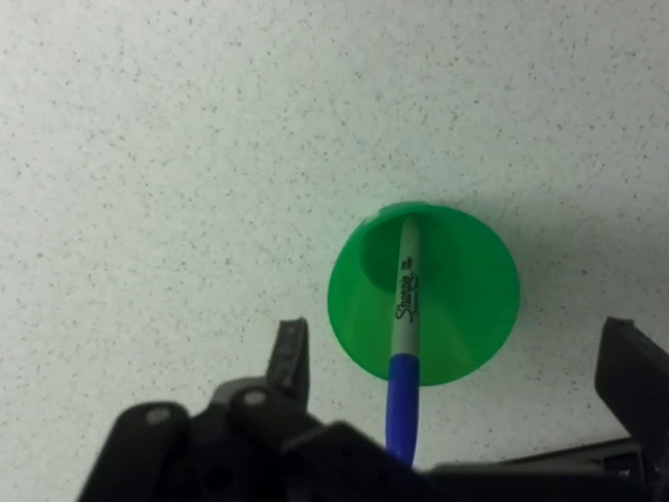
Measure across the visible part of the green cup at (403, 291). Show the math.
Physical span ≈ 7.7 cm
Edge pixels: (330, 280), (517, 308)
Span in pixels = sqrt((517 - 330)^2 + (308 - 280)^2) = 189 px
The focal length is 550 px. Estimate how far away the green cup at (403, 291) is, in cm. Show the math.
Depth = focal length * physical span / span in pixels = 550 * 7.7 / 189 = 22.4 cm
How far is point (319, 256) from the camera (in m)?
0.30
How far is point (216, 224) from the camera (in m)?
0.29
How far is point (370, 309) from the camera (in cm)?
26.4
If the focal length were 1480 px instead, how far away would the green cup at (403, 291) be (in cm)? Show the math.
Depth = focal length * physical span / span in pixels = 1480 * 7.7 / 189 = 60.3 cm
